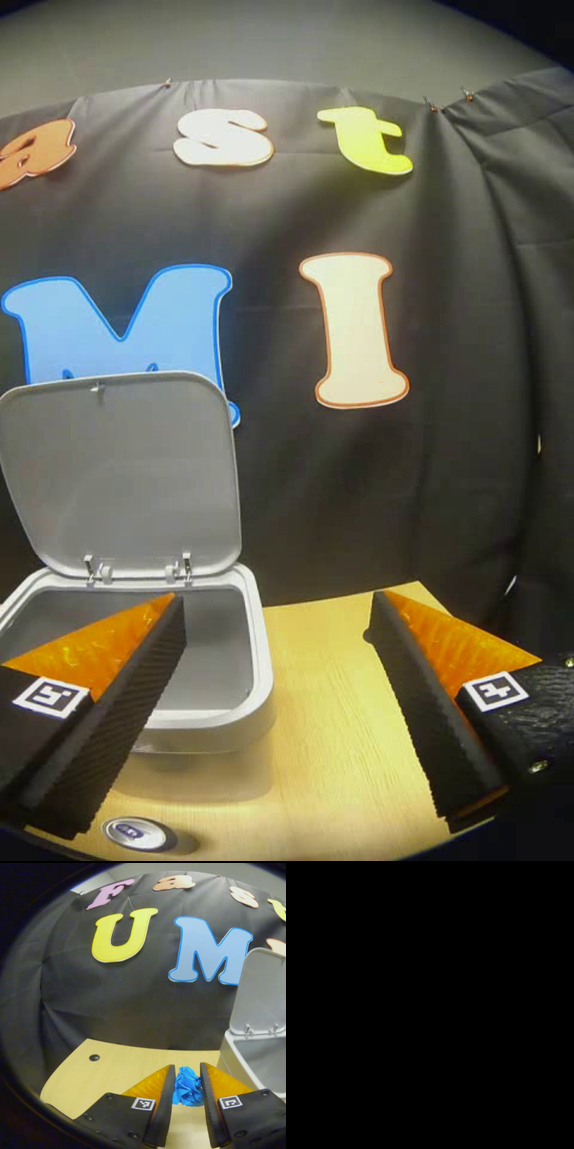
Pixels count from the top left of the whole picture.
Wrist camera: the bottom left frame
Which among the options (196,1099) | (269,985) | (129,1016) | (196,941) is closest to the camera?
(196,1099)

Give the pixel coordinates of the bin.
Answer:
(276, 1062)

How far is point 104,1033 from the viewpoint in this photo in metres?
0.62

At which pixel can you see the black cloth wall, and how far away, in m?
(110, 994), 0.534 m

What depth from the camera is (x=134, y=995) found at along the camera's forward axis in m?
0.51

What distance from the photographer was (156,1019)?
51.8 centimetres

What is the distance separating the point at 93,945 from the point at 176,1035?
58.9 centimetres

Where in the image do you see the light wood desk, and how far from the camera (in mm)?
(118, 1062), 518 mm

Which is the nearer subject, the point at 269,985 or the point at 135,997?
the point at 269,985

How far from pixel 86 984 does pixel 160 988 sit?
1.140ft

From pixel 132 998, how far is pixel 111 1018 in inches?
6.00

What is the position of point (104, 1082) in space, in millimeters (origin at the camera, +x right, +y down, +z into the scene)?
(-183, 323, 399)

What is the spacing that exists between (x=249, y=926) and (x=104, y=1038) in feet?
3.00

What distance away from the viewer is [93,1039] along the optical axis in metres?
0.65

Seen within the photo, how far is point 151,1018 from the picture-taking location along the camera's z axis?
1.717ft

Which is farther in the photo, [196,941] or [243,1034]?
[196,941]

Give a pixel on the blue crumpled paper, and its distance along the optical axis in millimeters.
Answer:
[187,1090], 90 millimeters

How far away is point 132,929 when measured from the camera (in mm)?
436

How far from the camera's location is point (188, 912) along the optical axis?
1.186ft

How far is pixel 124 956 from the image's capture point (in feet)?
1.53

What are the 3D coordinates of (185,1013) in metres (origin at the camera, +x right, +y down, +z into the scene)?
(0.168, 0.033, 0.478)
